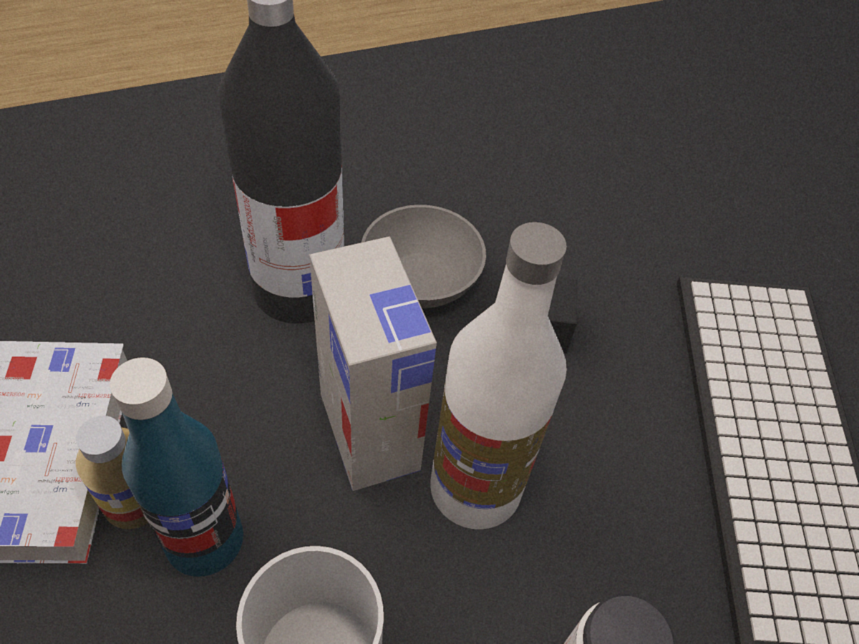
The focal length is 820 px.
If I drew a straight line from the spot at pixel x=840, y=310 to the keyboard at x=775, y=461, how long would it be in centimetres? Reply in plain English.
From the spot at pixel x=840, y=310 to the keyboard at x=775, y=461 it is 21.4 centimeters.
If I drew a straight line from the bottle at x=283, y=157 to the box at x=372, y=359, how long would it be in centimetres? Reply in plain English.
From the bottle at x=283, y=157 to the box at x=372, y=359 it is 17.8 centimeters.
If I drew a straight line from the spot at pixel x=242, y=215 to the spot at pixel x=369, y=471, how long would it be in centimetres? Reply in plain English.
From the spot at pixel x=242, y=215 to the spot at pixel x=369, y=471 it is 23.3 centimeters.
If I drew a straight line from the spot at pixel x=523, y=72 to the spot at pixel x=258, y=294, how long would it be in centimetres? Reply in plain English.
From the spot at pixel x=523, y=72 to the spot at pixel x=258, y=294 it is 46.7 centimeters.
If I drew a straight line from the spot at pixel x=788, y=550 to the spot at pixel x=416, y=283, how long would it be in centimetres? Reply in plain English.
From the spot at pixel x=788, y=550 to the spot at pixel x=416, y=283 it is 39.6 centimeters.
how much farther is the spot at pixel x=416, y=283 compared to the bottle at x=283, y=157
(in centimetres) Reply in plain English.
Taking the bottle at x=283, y=157 as the reference, the spot at pixel x=416, y=283 is farther away by 19.9 centimeters.
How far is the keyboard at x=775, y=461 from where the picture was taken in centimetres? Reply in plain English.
The keyboard at x=775, y=461 is at a depth of 69.2 centimeters.
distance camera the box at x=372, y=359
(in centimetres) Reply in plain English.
From the viewpoint of this photo, the box at x=372, y=359 is 52.2 centimeters away.
